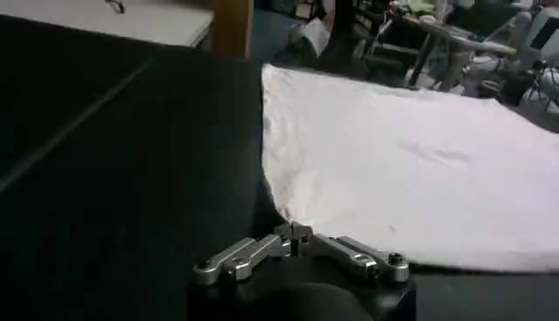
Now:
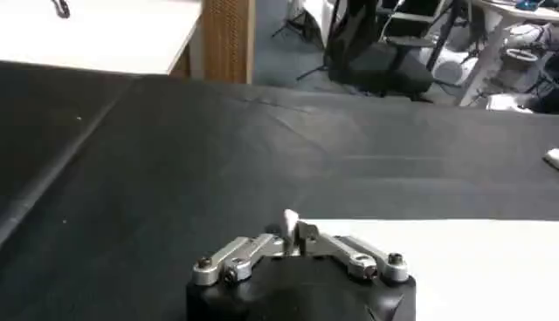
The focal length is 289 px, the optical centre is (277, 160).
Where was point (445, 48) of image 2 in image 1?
[425, 74]
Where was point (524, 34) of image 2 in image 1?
[483, 63]
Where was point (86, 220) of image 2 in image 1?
[150, 91]
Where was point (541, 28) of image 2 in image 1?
[499, 60]
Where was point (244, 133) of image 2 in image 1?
[233, 74]
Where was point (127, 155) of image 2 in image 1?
[168, 74]
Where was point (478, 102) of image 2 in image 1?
hidden
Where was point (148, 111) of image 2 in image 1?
[178, 60]
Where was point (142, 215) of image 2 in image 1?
[177, 93]
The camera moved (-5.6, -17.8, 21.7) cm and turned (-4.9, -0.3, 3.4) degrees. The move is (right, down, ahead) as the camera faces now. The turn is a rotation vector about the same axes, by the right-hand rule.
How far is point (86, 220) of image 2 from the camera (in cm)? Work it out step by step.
Match in image 1: (150, 91)
Lens distortion: small
With the camera's turn undone = (150, 91) rotated by (4.9, 0.3, -3.4) degrees = (144, 72)
Shift in y = 72 − 220 = -148 px
Pixels from centre = 72 − 160 = -88 px
Depth = (focal length × move down − pixels from centre × move ahead) ÷ shift = (289 × (-17.8) − (-88) × 21.7) ÷ (-148) = (-5144.2 − (-1909.6)) ÷ (-148) = -3234.6 ÷ (-148) = 21.9 cm
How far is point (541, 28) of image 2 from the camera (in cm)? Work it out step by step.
Match in image 1: (499, 60)
Lens distortion: small
With the camera's turn undone = (499, 60) rotated by (4.9, 0.3, -3.4) degrees = (502, 17)
Shift in x = 502 − 541 = -39 px
Pixels from centre = 502 − 277 = 225 px
Depth = (focal length × move right − pixels from centre × move ahead) ÷ shift = (289 × (-5.6) − 225 × 21.7) ÷ (-39) = (-1618.4 − 4882.5) ÷ (-39) = -6500.9 ÷ (-39) = 166.7 cm
